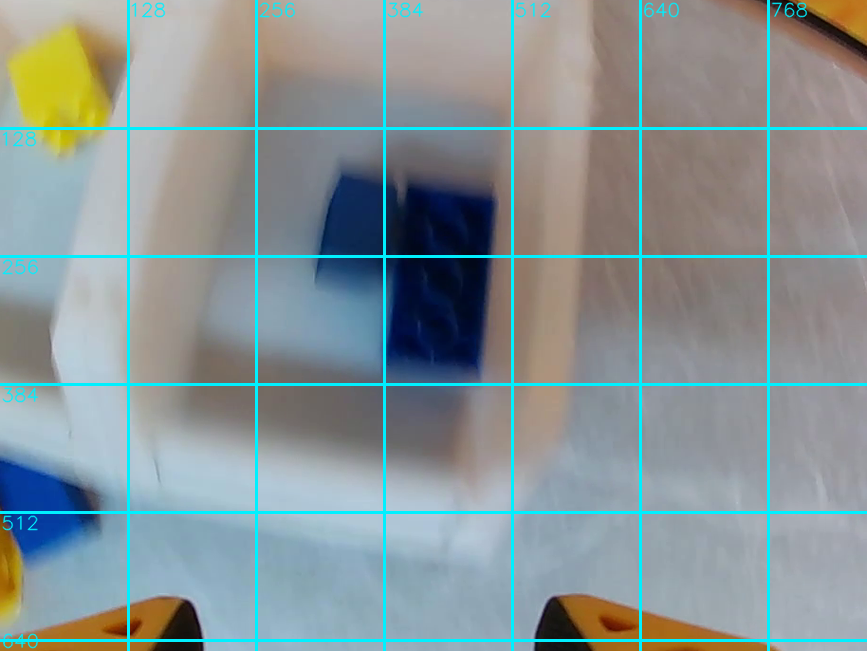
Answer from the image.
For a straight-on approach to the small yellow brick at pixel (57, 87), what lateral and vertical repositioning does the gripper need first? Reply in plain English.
11.5 centimetres to the left and 5.7 centimetres up to line up with the small yellow brick at pixel (57, 87).
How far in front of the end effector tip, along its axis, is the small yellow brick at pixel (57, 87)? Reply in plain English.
16.9 centimetres in the pointing direction.
